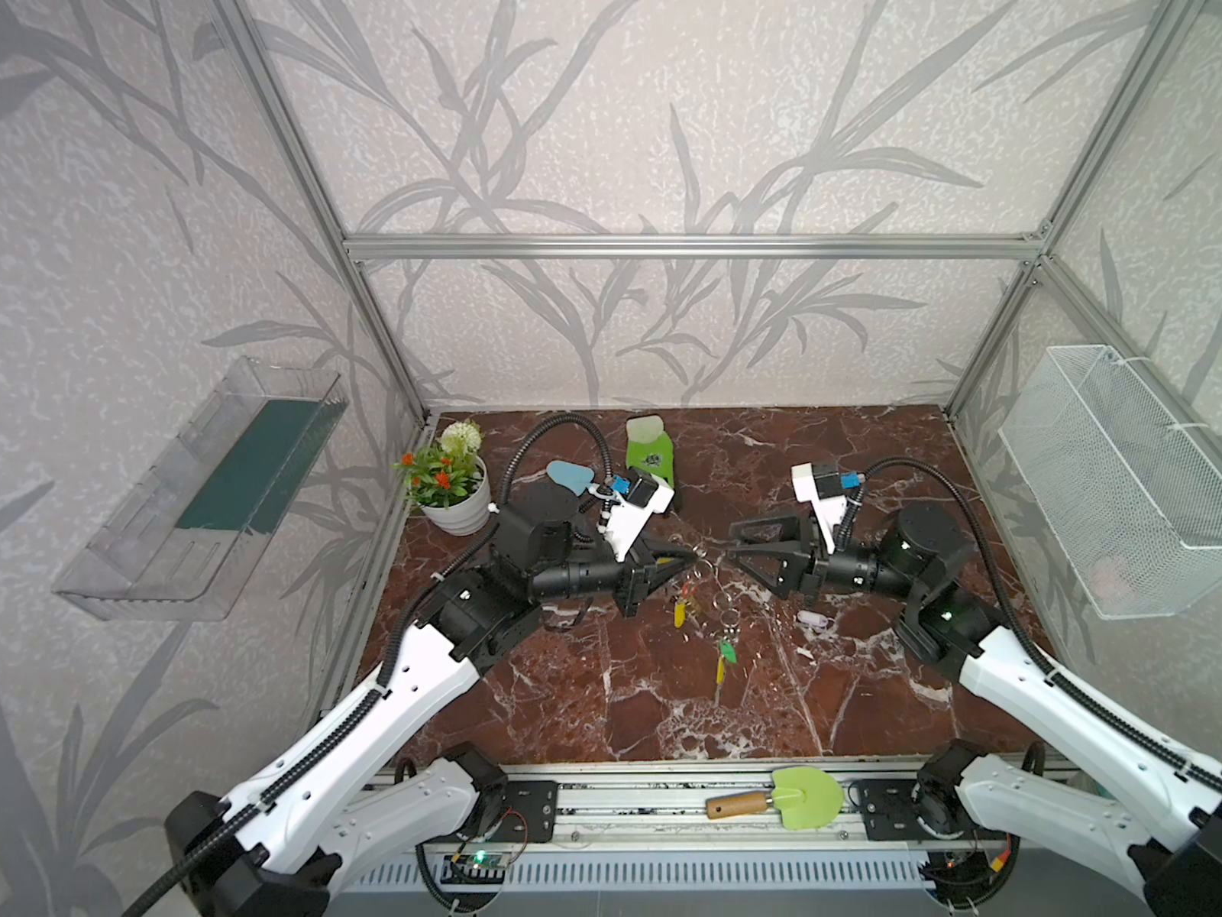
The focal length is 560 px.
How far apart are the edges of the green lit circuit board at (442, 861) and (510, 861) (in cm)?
8.5
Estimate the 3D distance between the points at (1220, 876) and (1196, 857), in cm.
1.3
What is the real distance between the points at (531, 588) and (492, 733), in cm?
43.1
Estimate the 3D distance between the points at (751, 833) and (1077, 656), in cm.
61.4
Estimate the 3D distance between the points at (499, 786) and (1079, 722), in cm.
59.8
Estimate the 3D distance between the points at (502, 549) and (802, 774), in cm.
56.3
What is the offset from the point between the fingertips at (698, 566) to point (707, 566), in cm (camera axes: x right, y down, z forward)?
1.1, 0.2, 0.9
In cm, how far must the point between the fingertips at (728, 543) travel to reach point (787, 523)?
7.0
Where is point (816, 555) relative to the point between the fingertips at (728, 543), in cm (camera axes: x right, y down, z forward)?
8.7, 0.6, -4.2
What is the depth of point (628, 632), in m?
0.91
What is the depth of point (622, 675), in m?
0.87
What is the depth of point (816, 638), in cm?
90.8
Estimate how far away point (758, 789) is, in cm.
78.2
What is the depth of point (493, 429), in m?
1.20
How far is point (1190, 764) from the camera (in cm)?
42.3
